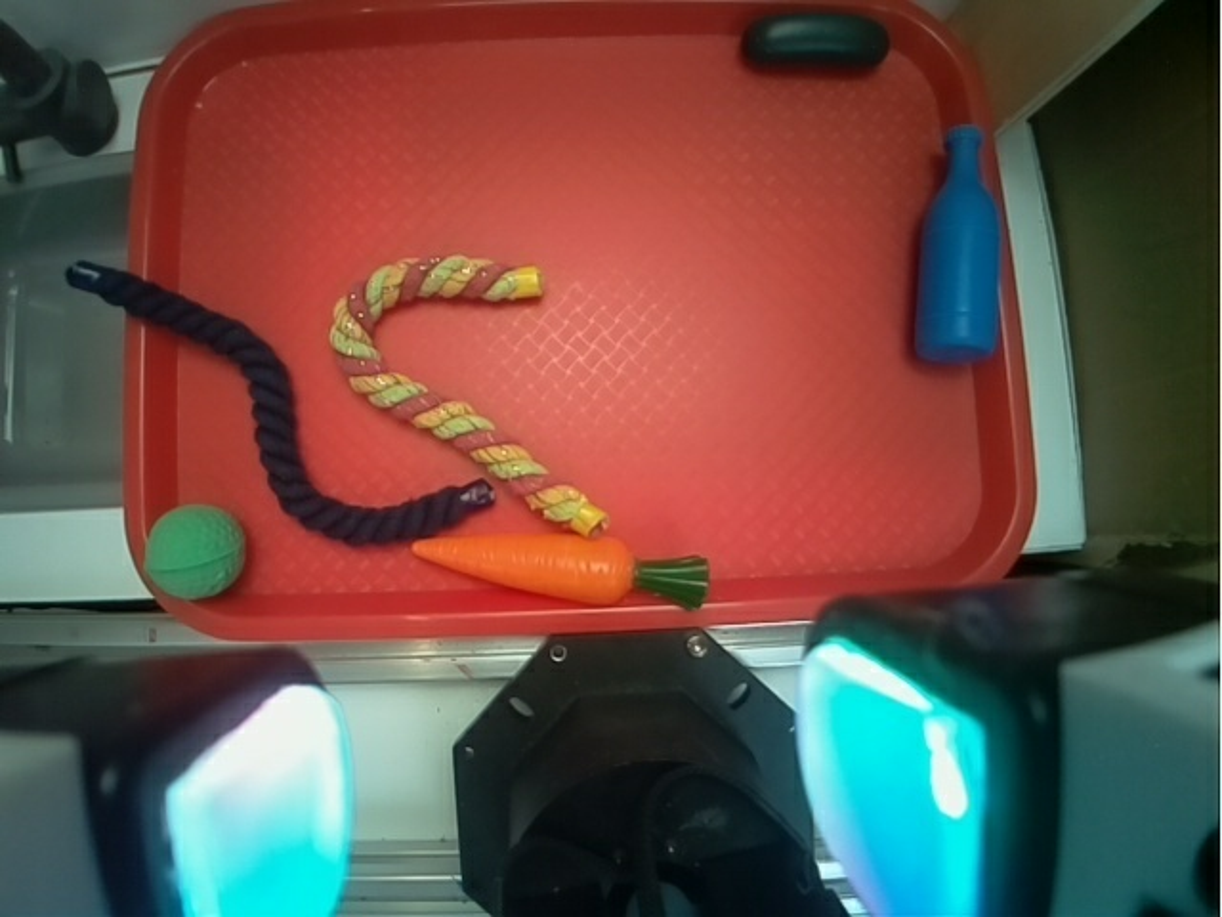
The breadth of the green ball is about four centimetres.
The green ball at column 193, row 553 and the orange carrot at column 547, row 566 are fifteen centimetres apart.
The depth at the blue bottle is twenty-eight centimetres.
